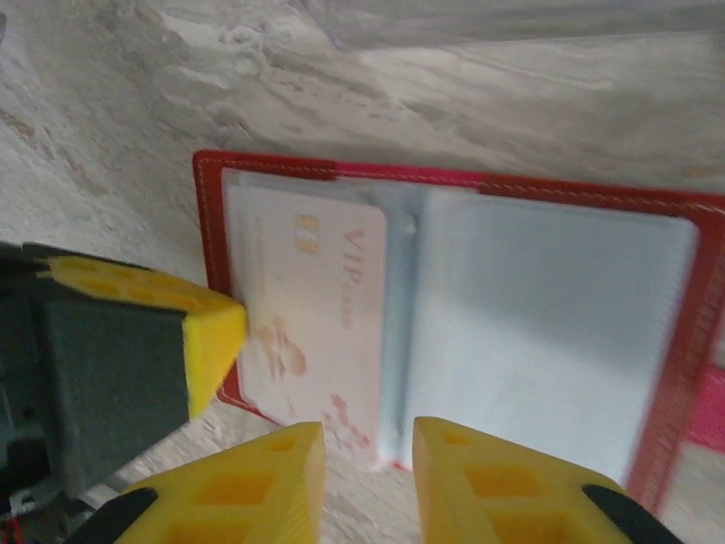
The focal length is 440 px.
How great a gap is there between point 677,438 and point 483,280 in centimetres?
6.3

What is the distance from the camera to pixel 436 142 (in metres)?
0.123

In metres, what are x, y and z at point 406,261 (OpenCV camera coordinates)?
(0.012, -0.003, 0.130)

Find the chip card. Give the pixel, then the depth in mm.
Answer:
(318, 307), 146 mm

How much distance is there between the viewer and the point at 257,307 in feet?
0.527

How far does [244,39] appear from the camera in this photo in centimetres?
14.2

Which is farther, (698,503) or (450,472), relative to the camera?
(698,503)

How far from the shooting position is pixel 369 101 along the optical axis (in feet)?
0.422

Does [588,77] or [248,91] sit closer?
[588,77]

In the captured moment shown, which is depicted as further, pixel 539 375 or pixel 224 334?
pixel 224 334

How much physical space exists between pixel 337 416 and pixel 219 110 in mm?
115

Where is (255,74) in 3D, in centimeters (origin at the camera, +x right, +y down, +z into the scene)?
(-3.6, -6.5, 14.4)

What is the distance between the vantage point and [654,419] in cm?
11.3

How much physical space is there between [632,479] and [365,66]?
5.40 inches

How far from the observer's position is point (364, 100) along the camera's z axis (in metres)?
0.129

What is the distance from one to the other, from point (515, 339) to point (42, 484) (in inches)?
5.31

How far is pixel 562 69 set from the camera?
0.343 ft

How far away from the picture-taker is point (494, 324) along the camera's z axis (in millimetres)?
122
